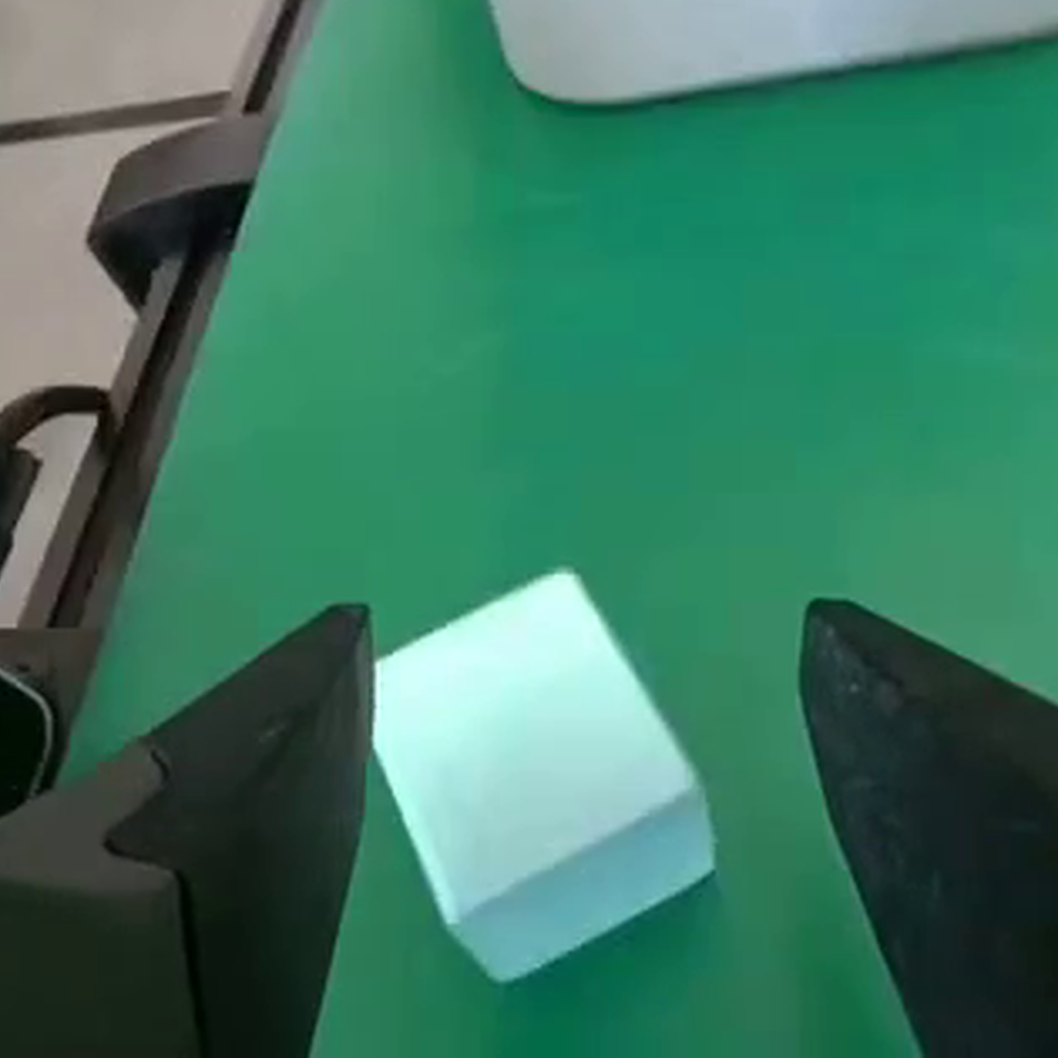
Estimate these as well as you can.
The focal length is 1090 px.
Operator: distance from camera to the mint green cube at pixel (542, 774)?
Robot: 11.5 cm
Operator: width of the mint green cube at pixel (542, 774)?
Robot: 3.0 cm
